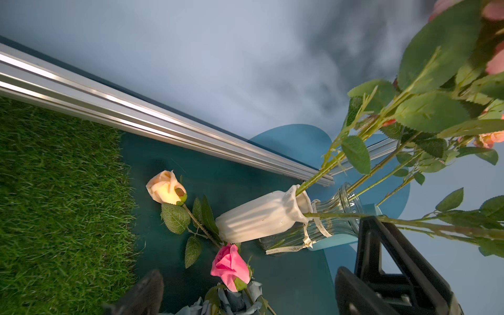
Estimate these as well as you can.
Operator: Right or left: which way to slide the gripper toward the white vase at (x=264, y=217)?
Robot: Right
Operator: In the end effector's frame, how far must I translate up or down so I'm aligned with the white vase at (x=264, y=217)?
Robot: 0.083 m down
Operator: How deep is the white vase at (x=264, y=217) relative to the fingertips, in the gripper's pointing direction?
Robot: 0.135 m
